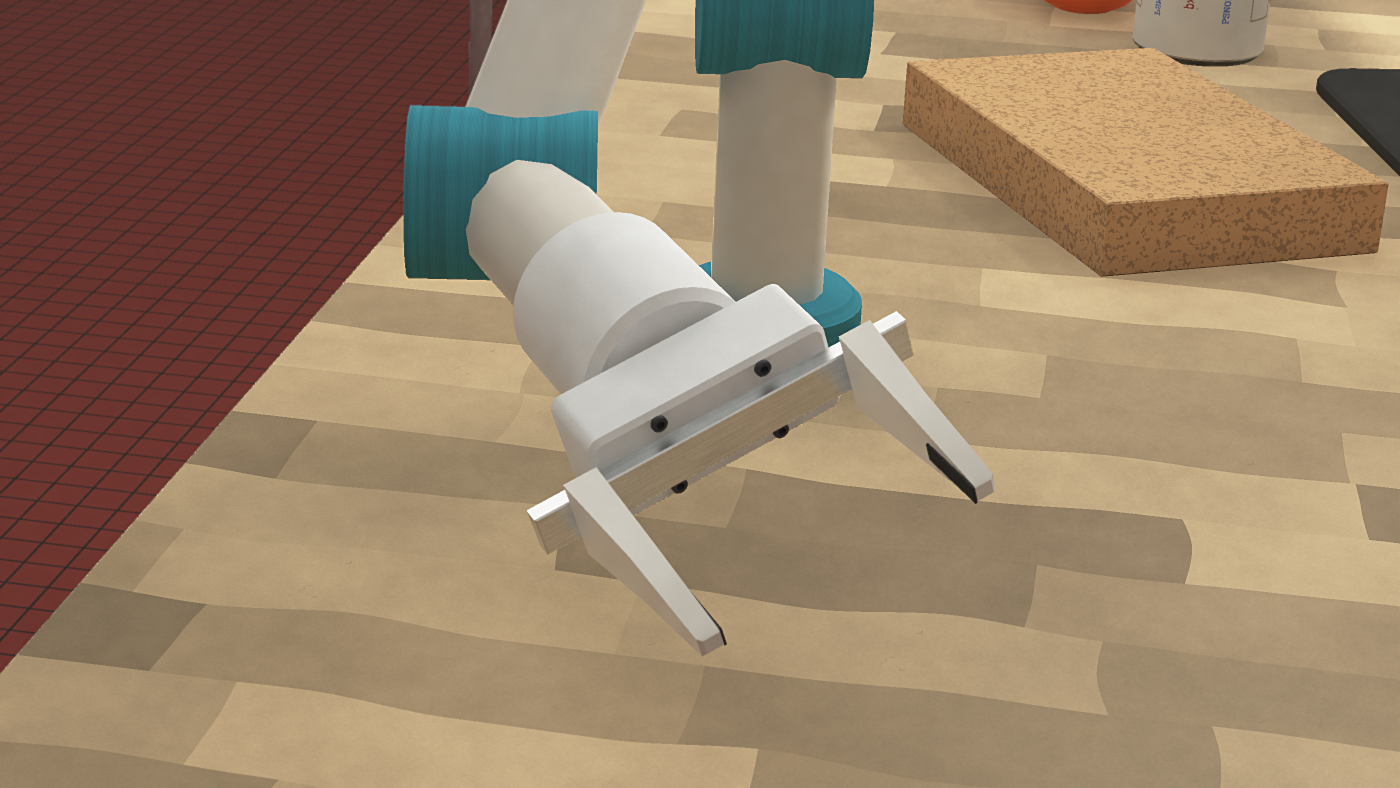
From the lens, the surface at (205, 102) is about 3.469 meters away.
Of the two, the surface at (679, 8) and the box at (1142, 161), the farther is the surface at (679, 8).
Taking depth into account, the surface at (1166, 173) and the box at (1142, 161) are 0.018 meters apart.
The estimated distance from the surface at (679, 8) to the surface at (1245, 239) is 0.473 meters.
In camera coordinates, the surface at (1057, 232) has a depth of 1.134 meters.
